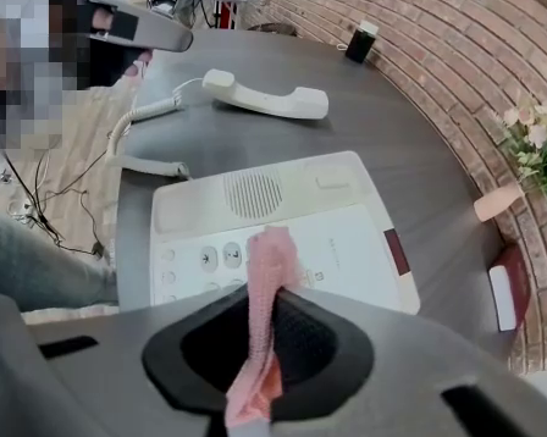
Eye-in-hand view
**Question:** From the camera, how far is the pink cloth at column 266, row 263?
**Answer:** 98mm

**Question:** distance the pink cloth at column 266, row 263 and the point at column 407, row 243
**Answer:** 244mm

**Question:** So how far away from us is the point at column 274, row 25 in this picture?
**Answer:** 909mm

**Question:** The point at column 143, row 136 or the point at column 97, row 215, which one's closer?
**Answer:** the point at column 143, row 136

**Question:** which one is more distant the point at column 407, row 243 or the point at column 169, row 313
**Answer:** the point at column 407, row 243

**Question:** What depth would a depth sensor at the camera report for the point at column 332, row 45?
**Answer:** 556mm

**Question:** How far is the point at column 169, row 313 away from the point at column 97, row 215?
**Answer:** 1174mm

